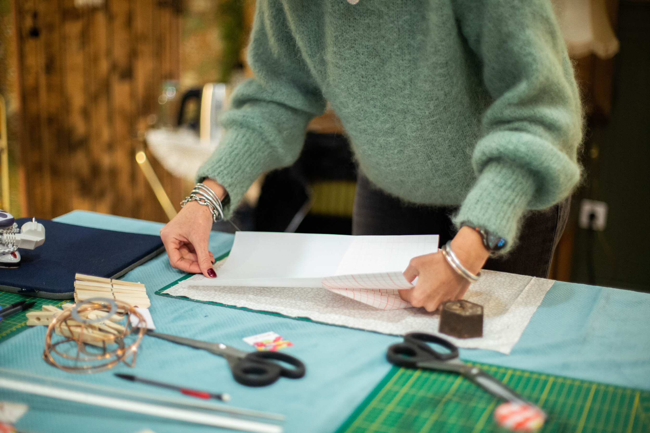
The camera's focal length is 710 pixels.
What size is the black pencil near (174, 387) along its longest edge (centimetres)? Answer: 13.3
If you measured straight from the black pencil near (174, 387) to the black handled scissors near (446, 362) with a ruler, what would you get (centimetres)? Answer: 33.4
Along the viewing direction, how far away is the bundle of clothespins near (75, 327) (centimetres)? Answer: 93.0
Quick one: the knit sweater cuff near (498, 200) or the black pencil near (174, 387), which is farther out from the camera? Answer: knit sweater cuff
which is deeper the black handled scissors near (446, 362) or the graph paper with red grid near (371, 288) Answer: graph paper with red grid
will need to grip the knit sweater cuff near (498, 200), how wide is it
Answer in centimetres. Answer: 8.2
